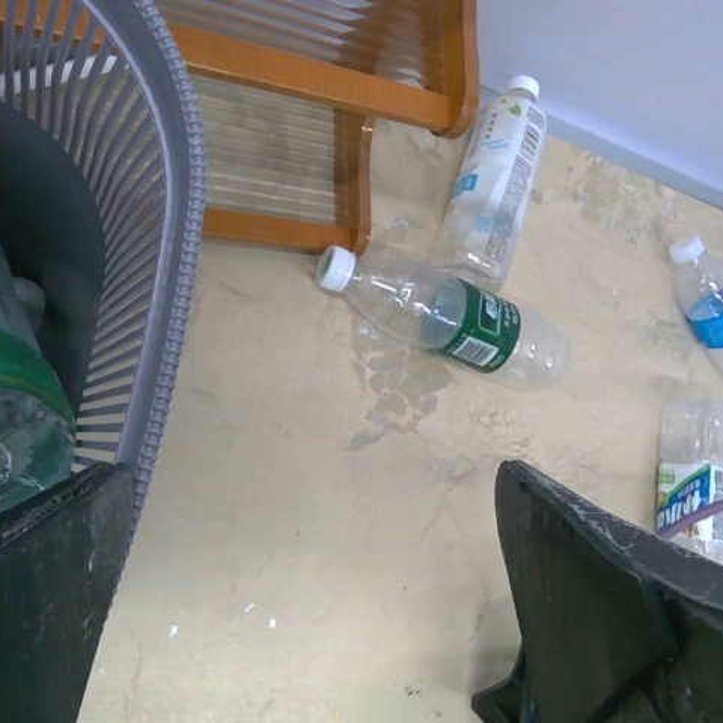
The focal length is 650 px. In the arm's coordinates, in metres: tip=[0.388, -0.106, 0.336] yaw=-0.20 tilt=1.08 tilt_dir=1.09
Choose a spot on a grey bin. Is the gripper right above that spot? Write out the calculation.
Grey bin: at (36, 127)
Spot straight below the gripper: (111, 475)
Offset right in the picture ≈ -0.063 m
Offset up in the picture ≈ 0.133 m
Picture right, in the arm's axes = (cos(yaw), sin(yaw)) = (cos(-0.20), sin(-0.20)) = (0.980, -0.199)
Picture up, in the arm's axes = (-sin(yaw), cos(yaw)) = (0.199, 0.980)
Move = offset right × picture right + offset up × picture up = -0.063 × (0.980, -0.199) + 0.133 × (0.199, 0.980) = (-0.035, 0.143) m
Target = tip + move = (0.388, -0.106) + (-0.035, 0.143) = (0.353, 0.037) m
Distance to move = √((-0.035)² + 0.143²) = 0.147 m
Lined up (within 0.02 m)? 0.147 ≥ 0.02, so no
